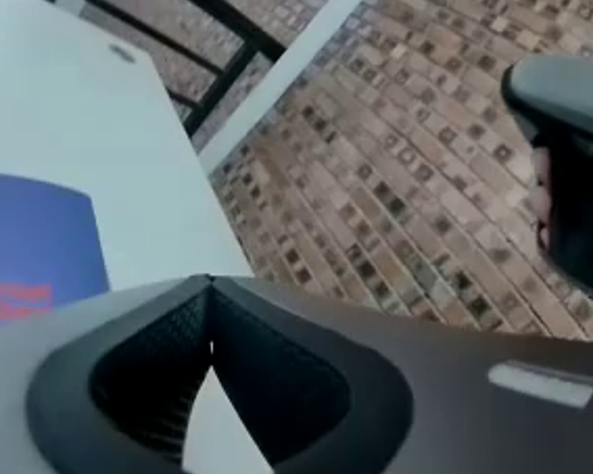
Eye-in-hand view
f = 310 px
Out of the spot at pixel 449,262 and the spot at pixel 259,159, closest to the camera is the spot at pixel 449,262.
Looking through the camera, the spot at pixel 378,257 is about 96.6 centimetres away.
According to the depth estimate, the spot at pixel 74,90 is 31.5 centimetres from the camera.
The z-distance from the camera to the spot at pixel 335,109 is 105.8 centimetres.
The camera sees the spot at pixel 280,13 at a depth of 121.0 centimetres.
